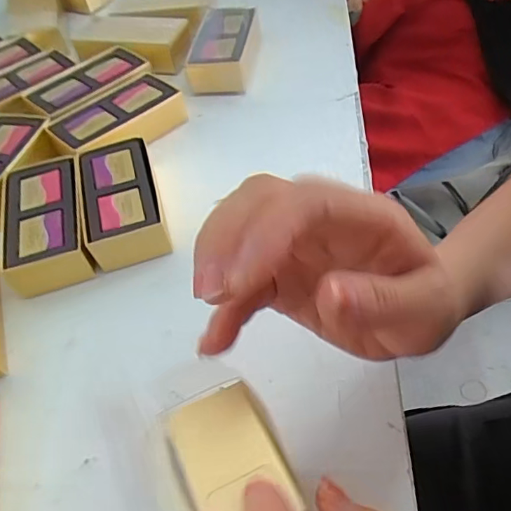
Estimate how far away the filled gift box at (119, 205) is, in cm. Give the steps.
Edges: (101, 147), (132, 266)
Physical span ≈ 10.0 cm
Apparent span = √((132 - 101)² + (266 - 147)²) = 123 px
Focal length ≈ 510 px
Depth = focal length × physical span / apparent span = 510 × 10.0 / 123 = 41.5 cm
